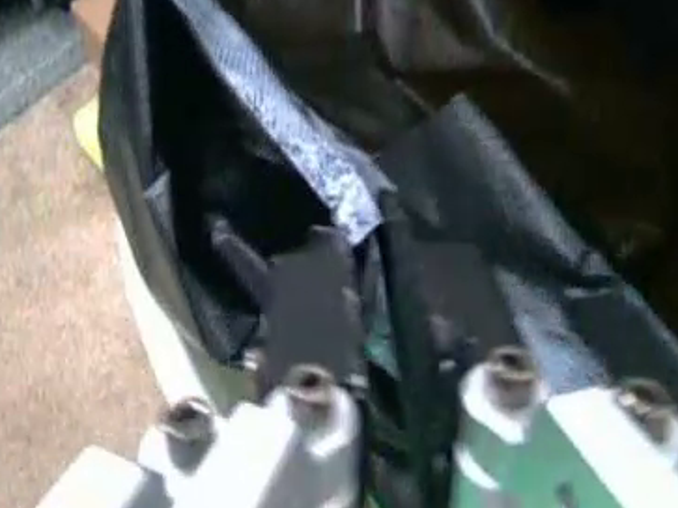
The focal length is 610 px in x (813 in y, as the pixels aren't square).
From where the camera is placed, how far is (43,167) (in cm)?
63.7

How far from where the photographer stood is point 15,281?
58.0cm

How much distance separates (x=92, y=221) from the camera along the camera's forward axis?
61.5 cm

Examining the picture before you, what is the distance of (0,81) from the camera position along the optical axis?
686 millimetres

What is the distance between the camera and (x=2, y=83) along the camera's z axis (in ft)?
2.25

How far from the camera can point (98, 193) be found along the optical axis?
0.63 metres

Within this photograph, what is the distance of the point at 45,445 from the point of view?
508mm

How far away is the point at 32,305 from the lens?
568mm

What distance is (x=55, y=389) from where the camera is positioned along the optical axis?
0.53 meters
